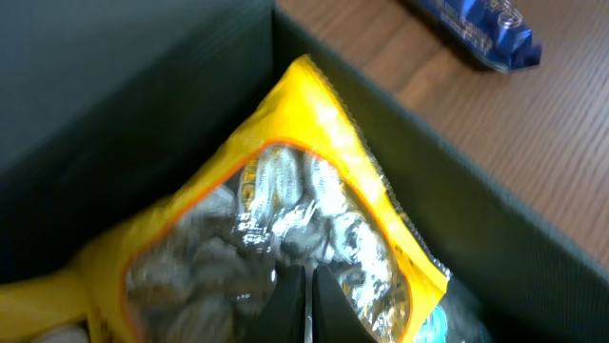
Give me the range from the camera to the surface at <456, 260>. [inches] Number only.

5.2

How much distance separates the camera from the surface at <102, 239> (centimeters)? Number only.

9.3

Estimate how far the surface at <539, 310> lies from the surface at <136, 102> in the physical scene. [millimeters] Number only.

153

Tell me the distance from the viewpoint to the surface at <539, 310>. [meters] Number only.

0.114

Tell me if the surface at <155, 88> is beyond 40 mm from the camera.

Yes.

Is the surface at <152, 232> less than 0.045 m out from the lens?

No.

